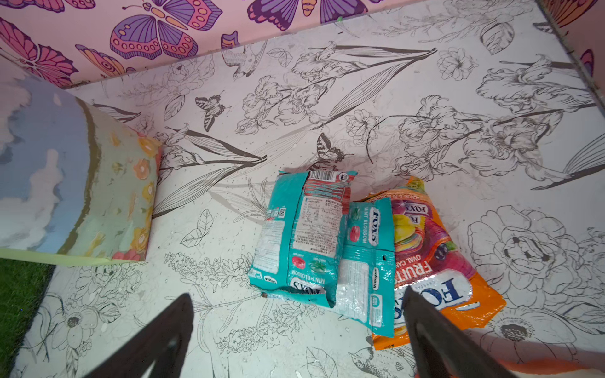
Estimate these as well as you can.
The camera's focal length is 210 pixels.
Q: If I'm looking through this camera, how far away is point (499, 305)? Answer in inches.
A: 8.3 inches
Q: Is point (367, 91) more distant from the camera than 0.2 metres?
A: yes
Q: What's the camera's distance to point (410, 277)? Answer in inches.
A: 9.0 inches
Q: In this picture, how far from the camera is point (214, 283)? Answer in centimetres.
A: 31.5 centimetres
